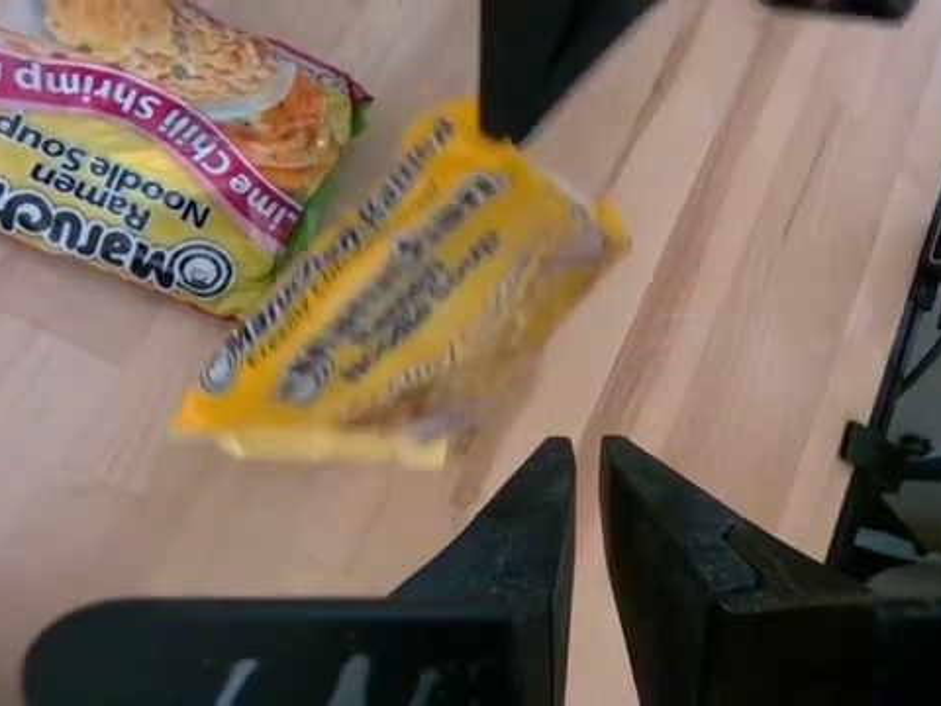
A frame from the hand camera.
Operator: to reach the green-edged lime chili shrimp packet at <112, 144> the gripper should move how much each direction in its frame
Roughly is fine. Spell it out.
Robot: left by fifteen centimetres, then up by five centimetres, then forward by twelve centimetres
